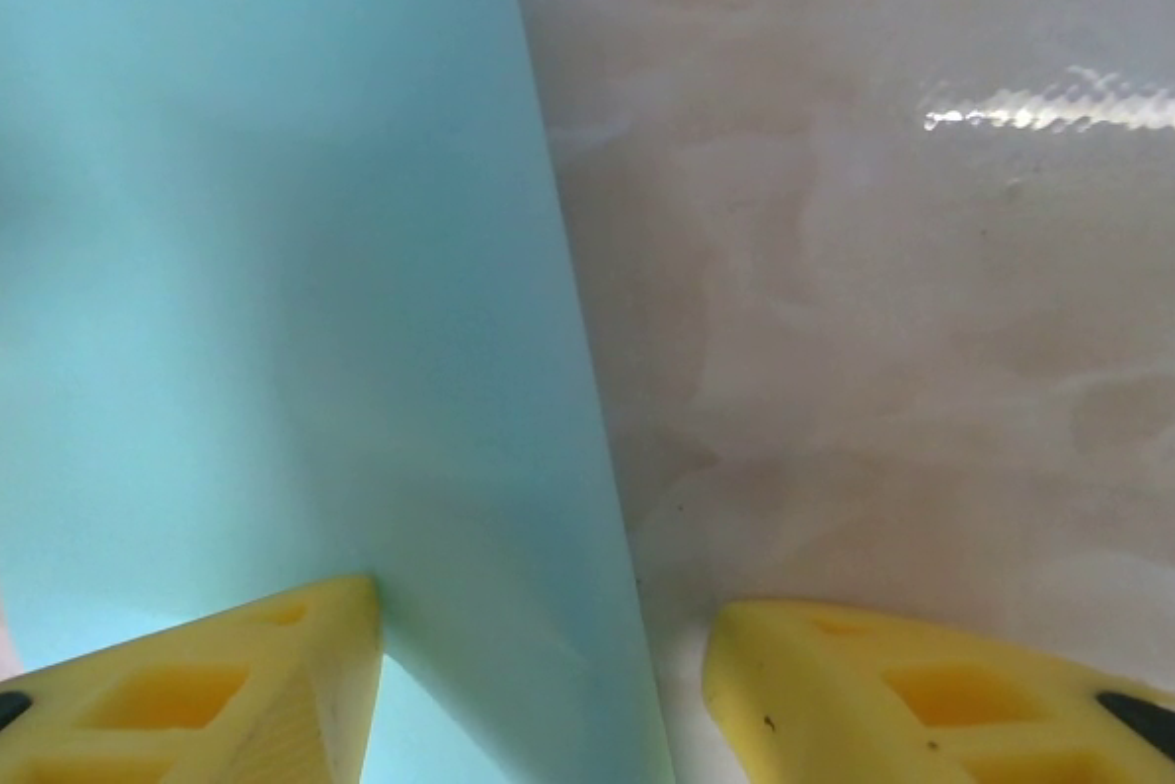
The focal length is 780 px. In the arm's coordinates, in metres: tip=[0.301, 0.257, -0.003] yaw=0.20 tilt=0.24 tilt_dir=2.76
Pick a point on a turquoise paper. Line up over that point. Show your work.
Turquoise paper: at (255, 324)
Where the gripper would land: (566, 611)
Error right in the image ≈ -0.031 m
Error up in the image ≈ 0.037 m
Image right, in the arm's axes = (cos(yaw), sin(yaw)) = (cos(0.20), sin(0.20)) = (0.980, 0.199)
Image up, in the arm's axes = (-sin(yaw), cos(yaw)) = (-0.199, 0.980)
Move = error right × image right + error up × image up = -0.031 × (0.980, 0.199) + 0.037 × (-0.199, 0.980) = (-0.038, 0.030) m
Goal = tip + move = (0.301, 0.257) + (-0.038, 0.030) = (0.263, 0.287) m
Distance to move = √((-0.038)² + 0.030²) = 0.048 m
Lined up before the move (within 0.02 m)? 0.048 ≥ 0.02, so no
